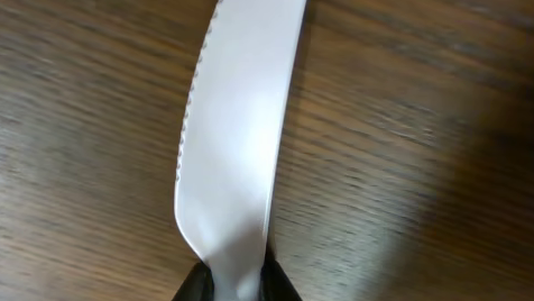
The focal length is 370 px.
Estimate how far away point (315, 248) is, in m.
0.093
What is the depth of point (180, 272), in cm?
9.7
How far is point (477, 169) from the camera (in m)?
0.083
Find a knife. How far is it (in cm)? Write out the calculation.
Location: (230, 138)
Edge pixels: (181, 137), (278, 152)
Apparent span = √((278 − 181)² + (152 − 137)²) = 98 px
Physical span ≈ 2.2 cm
Distance = focal length × physical span ÷ apparent span = 370 × 2.2 ÷ 98 = 8.3 cm
